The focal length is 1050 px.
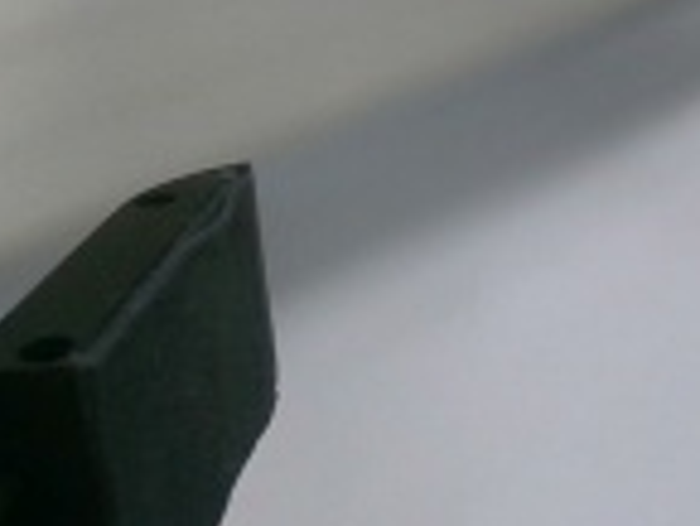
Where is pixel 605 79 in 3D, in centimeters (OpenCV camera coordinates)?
(8.9, -6.4, 35.7)

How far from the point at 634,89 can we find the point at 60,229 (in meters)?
0.194

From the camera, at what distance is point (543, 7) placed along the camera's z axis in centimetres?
36.1

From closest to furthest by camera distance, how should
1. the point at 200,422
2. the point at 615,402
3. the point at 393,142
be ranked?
the point at 200,422, the point at 615,402, the point at 393,142

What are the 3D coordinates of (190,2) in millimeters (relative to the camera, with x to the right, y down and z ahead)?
(-48, -81, 340)

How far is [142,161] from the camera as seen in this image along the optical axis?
11.60 inches

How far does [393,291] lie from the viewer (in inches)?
11.39

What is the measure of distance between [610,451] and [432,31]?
15.4 centimetres

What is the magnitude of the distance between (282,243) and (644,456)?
0.373ft

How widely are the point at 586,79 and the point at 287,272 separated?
0.135 m

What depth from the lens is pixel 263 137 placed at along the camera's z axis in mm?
307

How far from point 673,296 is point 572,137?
0.225ft

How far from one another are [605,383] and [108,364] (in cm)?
21.7

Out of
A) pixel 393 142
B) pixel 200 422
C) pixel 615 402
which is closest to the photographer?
pixel 200 422

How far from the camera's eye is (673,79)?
0.361 m

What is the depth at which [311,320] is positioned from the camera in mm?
281

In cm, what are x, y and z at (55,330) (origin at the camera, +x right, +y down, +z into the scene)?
(-2.1, 0.5, 8.1)

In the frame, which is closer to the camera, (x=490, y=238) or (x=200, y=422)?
(x=200, y=422)

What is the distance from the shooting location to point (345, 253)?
0.296 metres

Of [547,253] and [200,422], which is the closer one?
[200,422]

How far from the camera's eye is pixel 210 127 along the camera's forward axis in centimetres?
30.5

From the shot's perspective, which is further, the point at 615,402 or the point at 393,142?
the point at 393,142

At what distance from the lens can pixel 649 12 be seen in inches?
15.22
